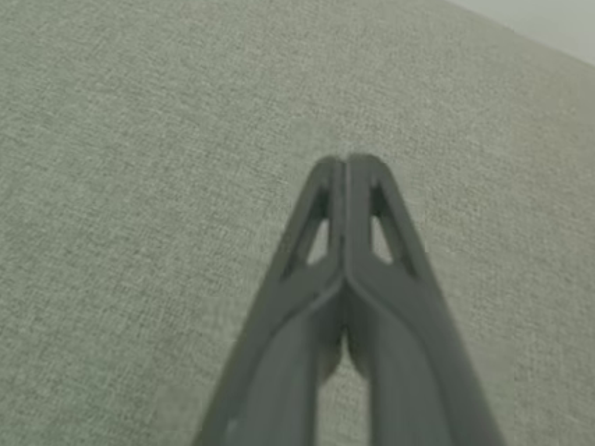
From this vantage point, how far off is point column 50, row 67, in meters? The depth is 0.249 m.
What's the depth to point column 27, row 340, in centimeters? I'd estimate 18.3 cm.
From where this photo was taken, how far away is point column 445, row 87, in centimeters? Approximately 33.1 cm.
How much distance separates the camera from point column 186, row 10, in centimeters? The depth is 30.1 cm.
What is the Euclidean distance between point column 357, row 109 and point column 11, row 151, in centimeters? Roughly 14.0 cm.
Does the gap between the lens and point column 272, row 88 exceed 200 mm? yes
